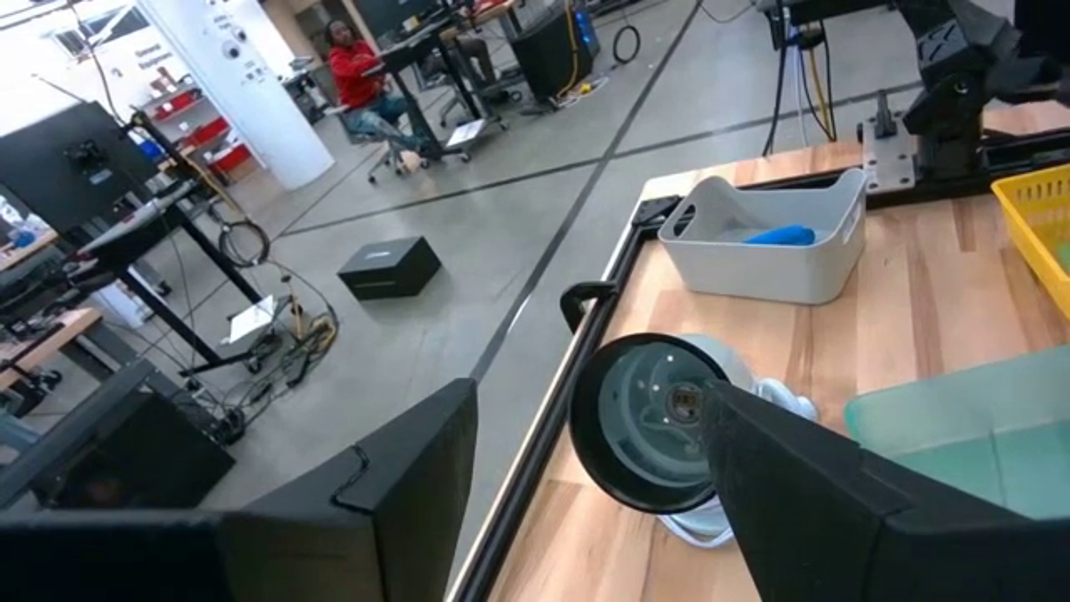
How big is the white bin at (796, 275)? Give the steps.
True span ≈ 21.0 cm
Edges: (659, 236), (863, 236)
Span in the image = 863 - 659 = 204 px
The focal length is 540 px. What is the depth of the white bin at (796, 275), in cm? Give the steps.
Depth = focal length * true span / span in the image = 540 * 21.0 / 204 = 55.6 cm
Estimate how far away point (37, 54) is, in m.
3.81
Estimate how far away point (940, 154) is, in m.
0.57
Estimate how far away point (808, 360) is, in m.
0.51
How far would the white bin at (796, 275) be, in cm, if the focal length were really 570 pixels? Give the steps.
Depth = focal length * true span / span in the image = 570 * 21.0 / 204 = 58.7 cm
